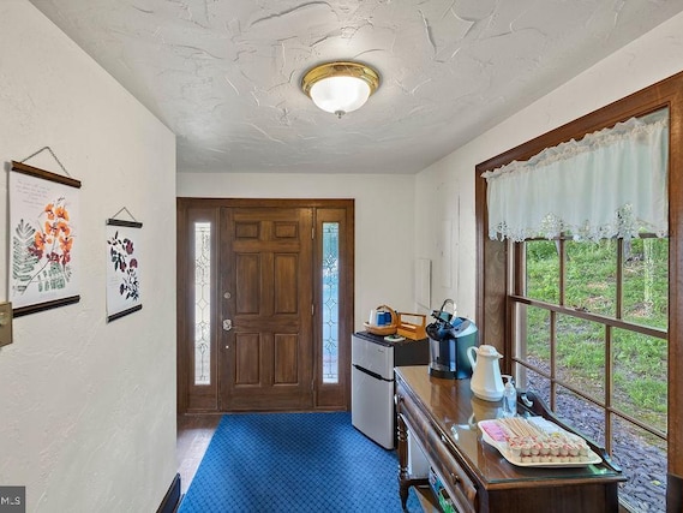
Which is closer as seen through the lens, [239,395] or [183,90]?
[183,90]

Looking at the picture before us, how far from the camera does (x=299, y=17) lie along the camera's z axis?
1.08 meters

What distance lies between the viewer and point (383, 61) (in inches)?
53.3

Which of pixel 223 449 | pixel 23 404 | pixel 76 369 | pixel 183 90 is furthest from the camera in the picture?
pixel 223 449

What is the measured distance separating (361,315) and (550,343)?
1.82 m

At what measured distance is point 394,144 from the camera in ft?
8.10

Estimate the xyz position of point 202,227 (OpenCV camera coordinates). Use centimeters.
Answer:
(-133, -27, 332)

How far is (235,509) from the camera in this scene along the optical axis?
83.5 inches

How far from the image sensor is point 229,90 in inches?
61.9

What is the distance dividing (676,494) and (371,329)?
2.11 metres

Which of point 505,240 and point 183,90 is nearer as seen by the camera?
point 183,90

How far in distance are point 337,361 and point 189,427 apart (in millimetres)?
1450

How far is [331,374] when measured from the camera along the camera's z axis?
347cm

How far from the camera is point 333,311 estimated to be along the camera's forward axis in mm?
3476

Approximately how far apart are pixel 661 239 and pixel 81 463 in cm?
223

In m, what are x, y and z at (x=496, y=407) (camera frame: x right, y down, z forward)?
(0.68, 0.67, 1.61)

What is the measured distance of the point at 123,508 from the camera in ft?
5.04

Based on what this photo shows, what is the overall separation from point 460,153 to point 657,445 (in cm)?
190

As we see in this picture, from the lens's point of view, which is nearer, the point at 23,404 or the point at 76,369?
the point at 23,404

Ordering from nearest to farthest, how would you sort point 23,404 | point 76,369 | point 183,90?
point 23,404 → point 76,369 → point 183,90

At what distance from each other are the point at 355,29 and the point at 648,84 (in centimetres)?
98

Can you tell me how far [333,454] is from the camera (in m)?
2.69

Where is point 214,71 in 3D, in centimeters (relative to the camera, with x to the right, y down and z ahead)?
(-51, -74, 140)
